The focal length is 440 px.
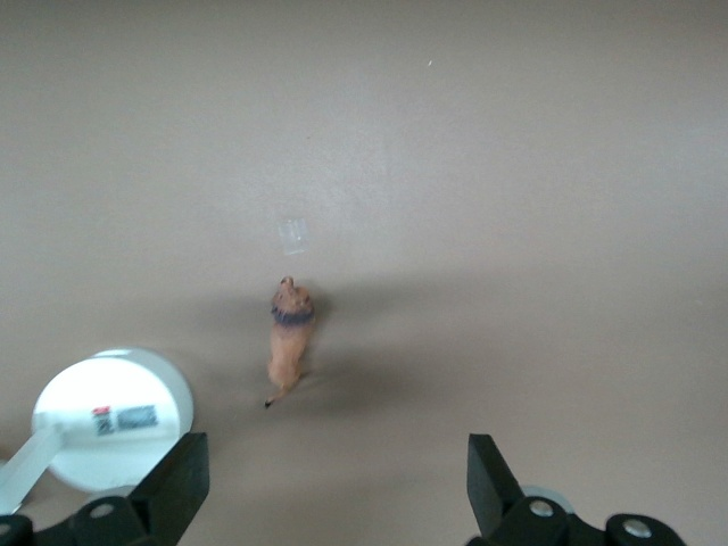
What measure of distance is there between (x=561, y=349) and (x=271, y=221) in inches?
11.78

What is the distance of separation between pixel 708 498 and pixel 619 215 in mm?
308

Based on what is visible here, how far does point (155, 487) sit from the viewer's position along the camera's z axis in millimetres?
115

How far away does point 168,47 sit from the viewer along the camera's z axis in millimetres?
373

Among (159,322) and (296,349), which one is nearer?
(296,349)

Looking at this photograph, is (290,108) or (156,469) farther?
(290,108)

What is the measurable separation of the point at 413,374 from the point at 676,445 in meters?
0.280

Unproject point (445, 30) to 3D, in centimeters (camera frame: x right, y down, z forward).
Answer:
(6.9, -21.8, 38.6)

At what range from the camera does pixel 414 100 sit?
39.0 centimetres

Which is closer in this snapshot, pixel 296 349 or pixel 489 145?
pixel 296 349

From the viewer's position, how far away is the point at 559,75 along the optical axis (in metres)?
0.396

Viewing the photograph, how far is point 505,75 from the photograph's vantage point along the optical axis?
1.290 feet

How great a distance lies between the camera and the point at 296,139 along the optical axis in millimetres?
387

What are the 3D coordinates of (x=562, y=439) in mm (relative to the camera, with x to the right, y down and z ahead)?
(192, 160, 432)

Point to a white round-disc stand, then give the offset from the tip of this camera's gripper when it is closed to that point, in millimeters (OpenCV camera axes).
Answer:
[112, 420], offset (-209, 60, 210)

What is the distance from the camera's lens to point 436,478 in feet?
1.404

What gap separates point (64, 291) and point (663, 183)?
559 millimetres

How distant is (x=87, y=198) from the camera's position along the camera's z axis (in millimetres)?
381
